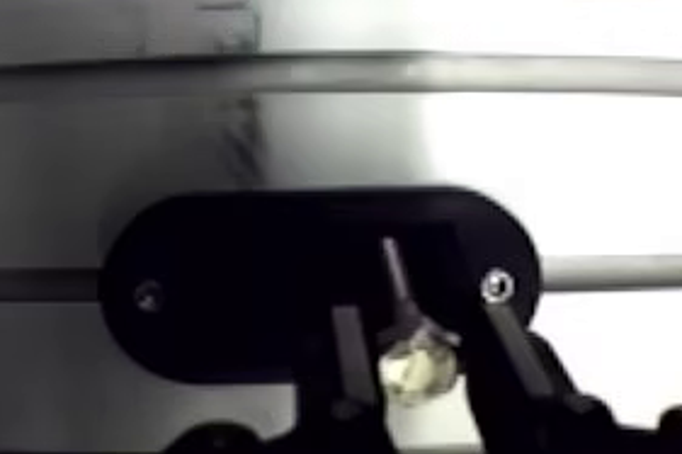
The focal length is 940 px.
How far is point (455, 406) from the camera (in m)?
0.233
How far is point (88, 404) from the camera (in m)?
0.235
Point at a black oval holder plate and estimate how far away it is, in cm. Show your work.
Pixel: (231, 265)
Opposite edges: (100, 291), (539, 279)
Size in the image = sqrt((539 - 100)^2 + (291 - 279)^2) = 439 px
Real size: about 10.4 cm
Depth = focal length * real size / size in the image = 940 * 10.4 / 439 = 22.3 cm
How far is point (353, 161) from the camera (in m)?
0.218
